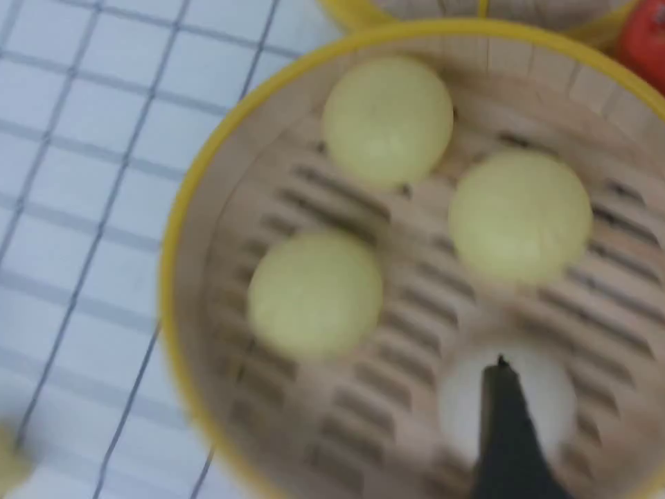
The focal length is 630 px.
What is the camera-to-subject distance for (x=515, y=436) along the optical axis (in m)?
0.089

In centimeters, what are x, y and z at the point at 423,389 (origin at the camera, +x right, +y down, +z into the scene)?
(4.0, 6.1, 27.3)

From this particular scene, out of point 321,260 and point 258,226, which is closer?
point 321,260

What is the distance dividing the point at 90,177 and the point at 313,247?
0.156m

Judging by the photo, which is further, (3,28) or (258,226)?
(3,28)

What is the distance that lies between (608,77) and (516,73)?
40mm

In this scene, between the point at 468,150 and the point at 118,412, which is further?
the point at 118,412

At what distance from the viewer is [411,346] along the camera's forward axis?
10.86 inches

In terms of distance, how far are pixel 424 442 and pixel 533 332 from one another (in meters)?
0.066

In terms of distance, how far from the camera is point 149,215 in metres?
0.334

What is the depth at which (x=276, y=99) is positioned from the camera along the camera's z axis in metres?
0.277

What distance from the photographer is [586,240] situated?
25.4cm

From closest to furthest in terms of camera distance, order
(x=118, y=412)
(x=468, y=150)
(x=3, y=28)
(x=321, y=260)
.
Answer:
(x=321, y=260)
(x=468, y=150)
(x=118, y=412)
(x=3, y=28)

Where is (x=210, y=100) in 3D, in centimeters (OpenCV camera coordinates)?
(-6.3, -7.7, 33.3)

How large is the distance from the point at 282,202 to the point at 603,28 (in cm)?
16.6

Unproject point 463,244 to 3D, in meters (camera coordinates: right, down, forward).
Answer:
(0.055, -0.002, 0.259)

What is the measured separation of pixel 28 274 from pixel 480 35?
26.0 cm

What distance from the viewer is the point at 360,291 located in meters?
0.256

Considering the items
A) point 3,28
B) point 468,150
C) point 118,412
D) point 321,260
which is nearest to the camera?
point 321,260

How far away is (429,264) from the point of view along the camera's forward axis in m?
0.280

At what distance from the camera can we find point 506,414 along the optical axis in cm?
9.4

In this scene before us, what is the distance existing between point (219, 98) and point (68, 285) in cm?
12.6

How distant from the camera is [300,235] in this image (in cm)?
26.2
